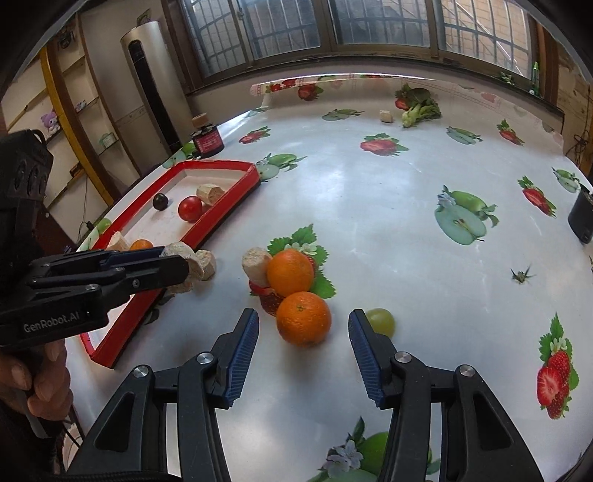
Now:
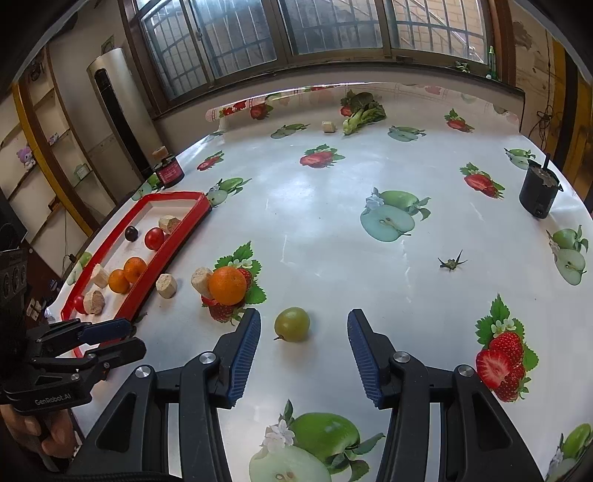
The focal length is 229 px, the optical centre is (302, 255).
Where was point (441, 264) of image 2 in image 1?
[513, 275]
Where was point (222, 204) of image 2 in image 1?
[273, 179]
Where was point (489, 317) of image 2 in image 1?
[549, 335]
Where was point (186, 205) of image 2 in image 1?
[230, 177]
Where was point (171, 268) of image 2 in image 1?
[209, 245]
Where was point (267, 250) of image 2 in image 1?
[333, 236]
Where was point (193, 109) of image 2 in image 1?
[229, 88]
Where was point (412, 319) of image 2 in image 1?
[488, 330]
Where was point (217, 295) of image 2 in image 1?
[278, 283]
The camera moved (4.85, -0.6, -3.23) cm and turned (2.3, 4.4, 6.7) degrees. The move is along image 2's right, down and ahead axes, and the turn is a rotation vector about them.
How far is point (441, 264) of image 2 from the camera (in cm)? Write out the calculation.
In image 1: (513, 275)
Lens distortion: too large to triangulate
Estimated depth ~ 18.7 cm
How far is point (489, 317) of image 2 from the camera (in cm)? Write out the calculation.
In image 1: (549, 335)
Lens distortion: too large to triangulate
Estimated depth ~ 14.1 cm
